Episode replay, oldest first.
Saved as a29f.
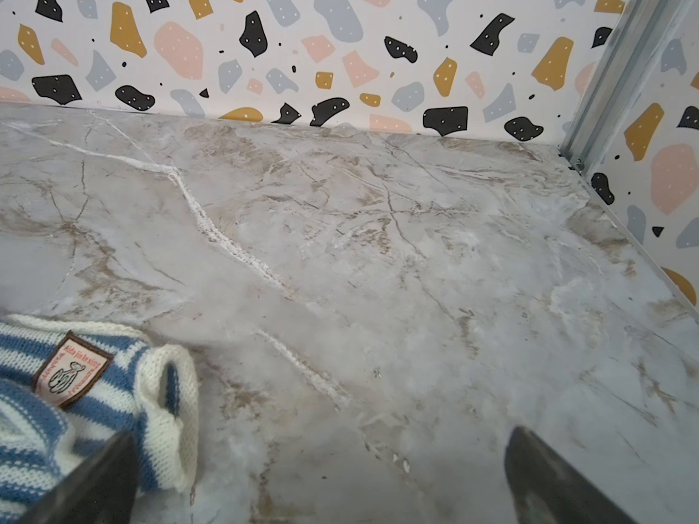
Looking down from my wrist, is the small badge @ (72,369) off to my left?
yes
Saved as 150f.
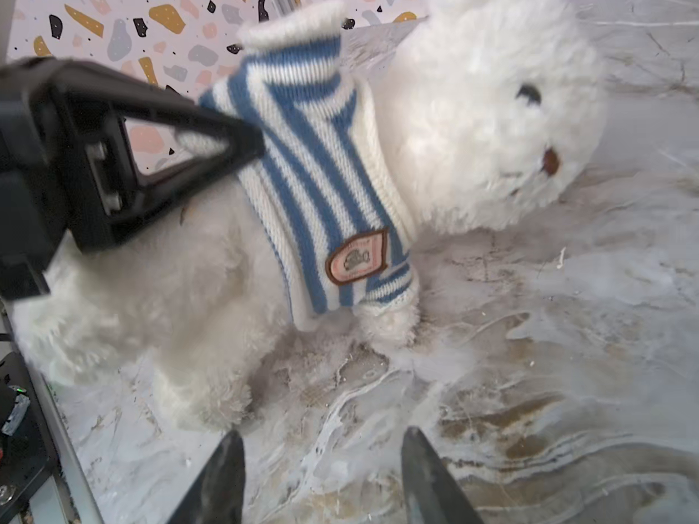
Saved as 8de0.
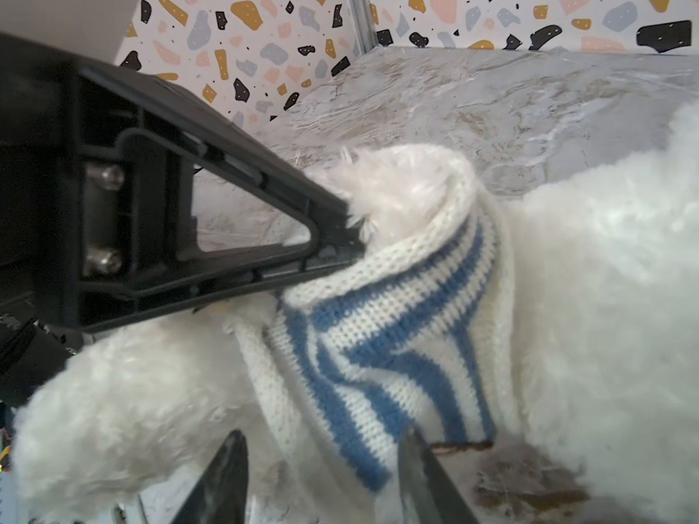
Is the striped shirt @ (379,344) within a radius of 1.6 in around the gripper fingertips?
yes
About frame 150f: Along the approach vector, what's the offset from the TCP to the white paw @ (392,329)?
approximately 5.2 in
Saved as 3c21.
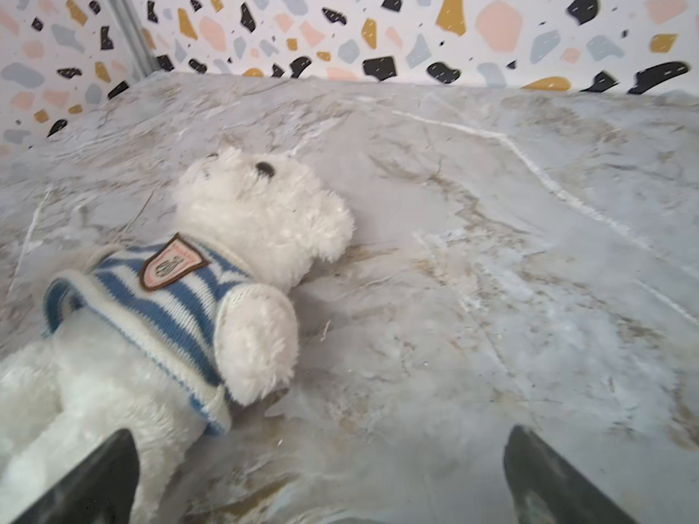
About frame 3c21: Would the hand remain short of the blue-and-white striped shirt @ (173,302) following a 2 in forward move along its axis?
yes
